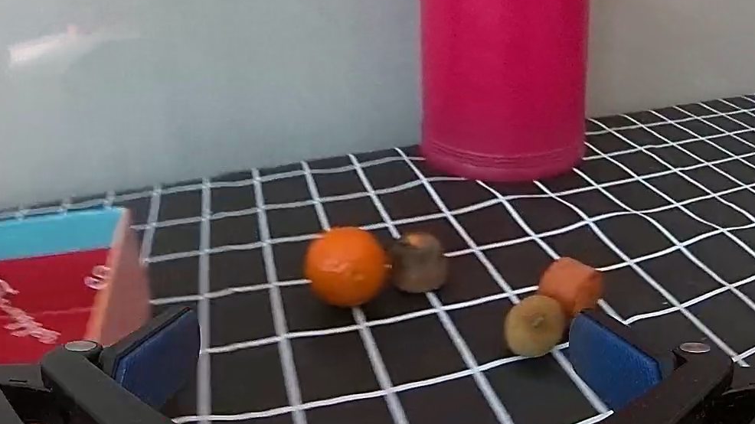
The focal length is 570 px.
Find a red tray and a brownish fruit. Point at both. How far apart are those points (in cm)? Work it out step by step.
Red tray: at (2, 297), depth ≈ 26.1 cm
Brownish fruit: at (419, 262), depth ≈ 28.7 cm
Gap in the image plane ≈ 23.2 cm
Depth gap = 28.7 − 26.1 = 2.6 cm
Straight-line distance = √(gap in the image plane² + depth gap²) = √(23.2² + 2.6²) = 23.3 cm
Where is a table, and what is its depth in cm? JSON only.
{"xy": [730, 258], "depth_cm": 29.5}
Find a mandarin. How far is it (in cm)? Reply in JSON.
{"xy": [346, 266], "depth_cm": 26.7}
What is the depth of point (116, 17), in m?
0.413
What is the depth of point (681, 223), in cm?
33.8
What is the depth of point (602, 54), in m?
0.533
